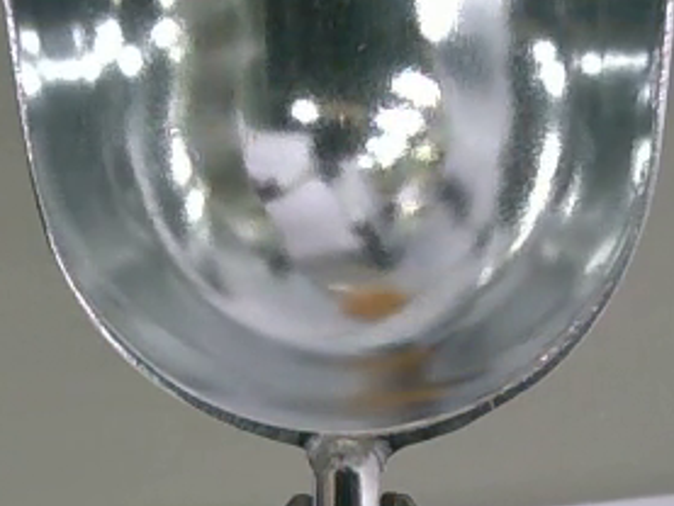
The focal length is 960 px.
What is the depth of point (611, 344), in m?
0.442
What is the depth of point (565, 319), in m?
0.106
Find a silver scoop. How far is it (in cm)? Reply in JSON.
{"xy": [341, 32], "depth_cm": 9.4}
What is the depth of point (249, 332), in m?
0.103
